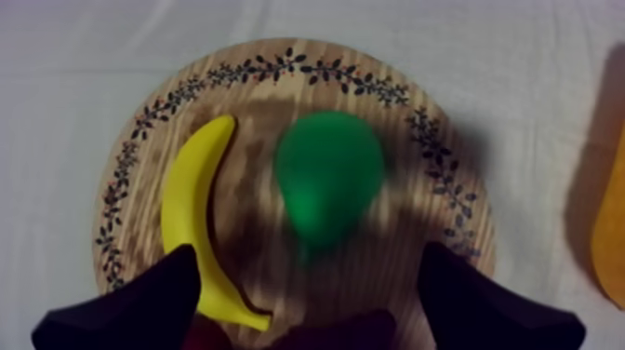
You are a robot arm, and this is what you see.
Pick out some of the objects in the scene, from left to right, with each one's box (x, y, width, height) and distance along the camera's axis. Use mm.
round wooden board: [93, 39, 402, 310], 225 mm
yellow banana: [161, 115, 109, 215], 226 mm
green pear: [274, 112, 110, 150], 191 mm
orange object: [592, 128, 33, 181], 200 mm

